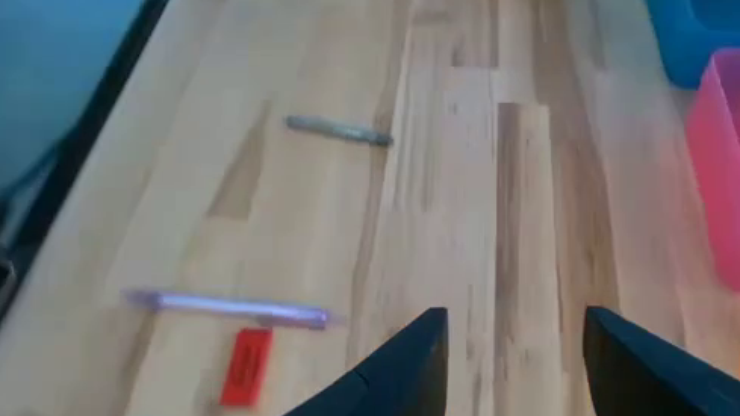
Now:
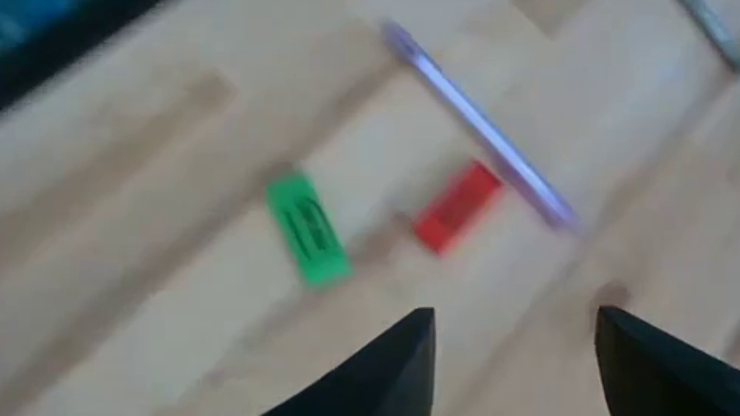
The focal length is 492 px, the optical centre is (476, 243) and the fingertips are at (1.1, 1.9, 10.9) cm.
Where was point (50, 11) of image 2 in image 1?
out of view
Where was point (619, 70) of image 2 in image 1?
[306, 202]
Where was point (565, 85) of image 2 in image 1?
[275, 238]
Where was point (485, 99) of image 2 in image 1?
[224, 286]
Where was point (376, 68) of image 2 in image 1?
[138, 329]
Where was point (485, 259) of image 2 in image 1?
[286, 385]
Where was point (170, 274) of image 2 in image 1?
out of view
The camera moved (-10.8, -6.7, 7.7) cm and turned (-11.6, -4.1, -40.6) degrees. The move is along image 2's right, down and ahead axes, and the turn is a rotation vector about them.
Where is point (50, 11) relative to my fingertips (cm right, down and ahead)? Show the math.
Same point in image 1: out of view, so can't triangulate
Depth ≈ 20.6 cm
Right of the camera ≈ -18.1 cm
Down from the camera ≈ -9.9 cm
Offset = (right, down, depth) - fingertips = (-18.1, -9.9, 20.6) - (1.1, 1.9, 10.9) = (-19.2, -11.8, 9.7) cm
Would the fingertips close on that exact spot? no
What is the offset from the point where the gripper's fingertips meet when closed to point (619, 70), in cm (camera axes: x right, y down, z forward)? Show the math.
Same point in image 1: (306, 202)
Lens distortion: small
Corrected for the turn = (306, 202) rotated by (11.6, 4.1, 40.6) degrees = (438, 14)
Parallax in x = 438 - 619 = -181 px
Pixels from centre = 438 - 476 = -38 px
Depth = (focal length × move right - pixels from centre × move ahead) / parallax = (492 × (-10.8) - (-38) × 7.7) / (-181) = (-5313.6 - (-292.6)) / (-181) = -5021 / (-181) = 27.7 cm
Right of the camera = (x - centre x) × depth / focal length = (619 - 476) × 27.7 / 492 = 8.1 cm
Down from the camera = (y - centre y) × depth / focal length = (70 - 243) × 27.7 / 492 = -9.7 cm
Offset = (right, down, depth) - fingertips = (8.1, -9.7, 27.7) - (1.1, 1.9, 10.9) = (7.0, -11.6, 16.8) cm
Would the fingertips close on that exact spot? no
